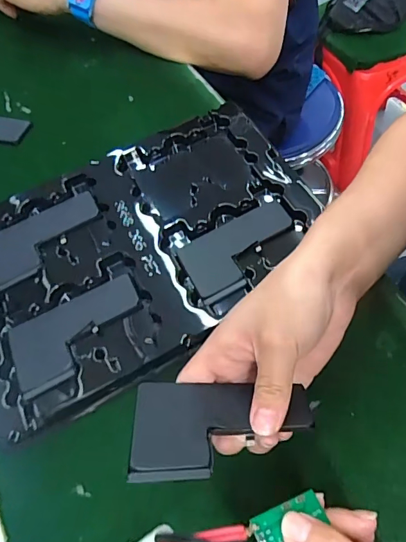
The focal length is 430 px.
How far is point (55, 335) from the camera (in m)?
0.315
